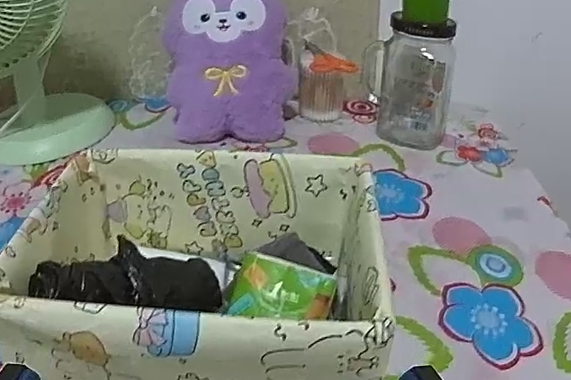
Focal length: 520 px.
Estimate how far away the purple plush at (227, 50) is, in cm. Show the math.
Real span: about 12.2 cm
Opposite edges: (170, 55), (282, 47)
Span in the image = sqrt((282 - 170)^2 + (55 - 47)^2) = 112 px
Distance = focal length * real span / span in the image = 520 * 12.2 / 112 = 56.6 cm
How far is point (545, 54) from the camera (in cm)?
56.9
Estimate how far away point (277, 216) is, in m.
0.343
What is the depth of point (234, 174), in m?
0.336
